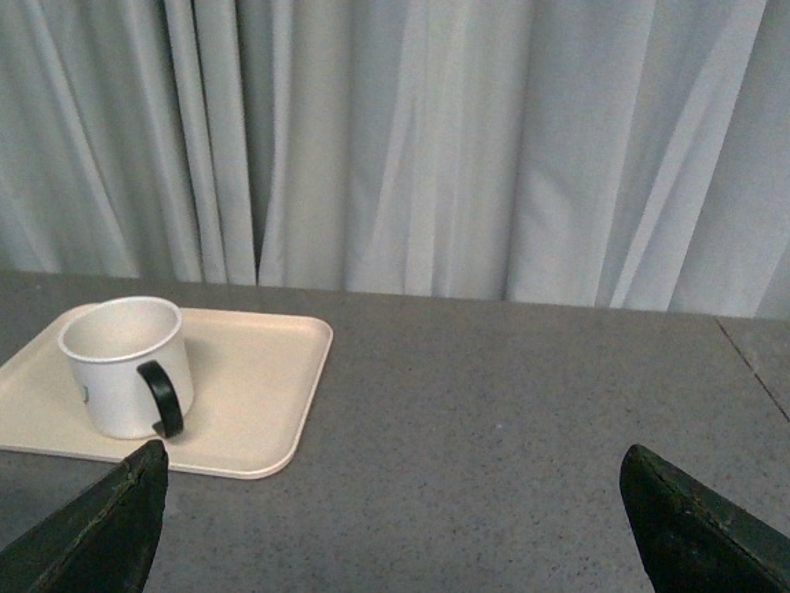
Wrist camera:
As viewed by the camera, the handle seen at x=171, y=425 sits, relative to the gripper fingers, on the left.
Centring the white mug seen at x=152, y=402 horizontally in the photo means moving it to the right.
